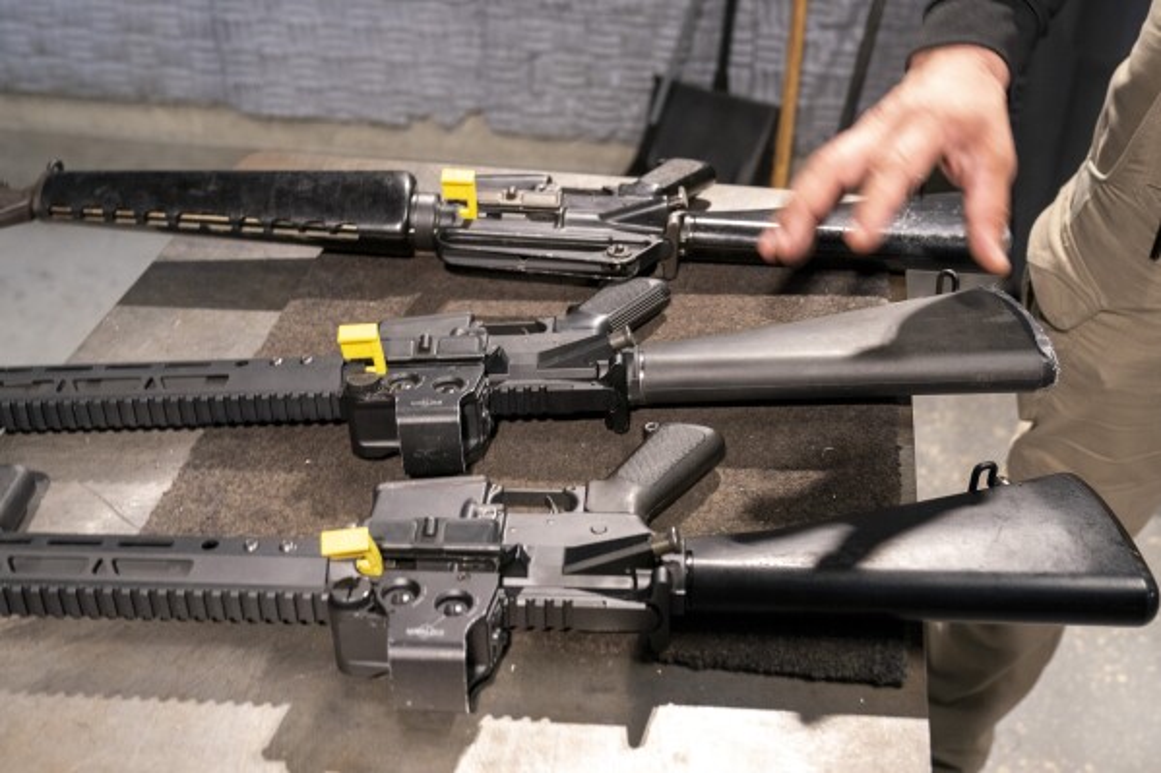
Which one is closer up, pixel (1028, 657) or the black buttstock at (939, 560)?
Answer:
black buttstock at (939, 560)
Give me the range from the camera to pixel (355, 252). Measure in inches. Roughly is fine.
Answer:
53
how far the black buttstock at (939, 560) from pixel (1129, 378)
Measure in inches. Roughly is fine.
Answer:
11
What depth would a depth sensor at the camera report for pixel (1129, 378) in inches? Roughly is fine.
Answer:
44
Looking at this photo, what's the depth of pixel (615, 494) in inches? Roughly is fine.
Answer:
39
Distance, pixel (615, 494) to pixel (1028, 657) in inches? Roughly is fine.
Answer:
16
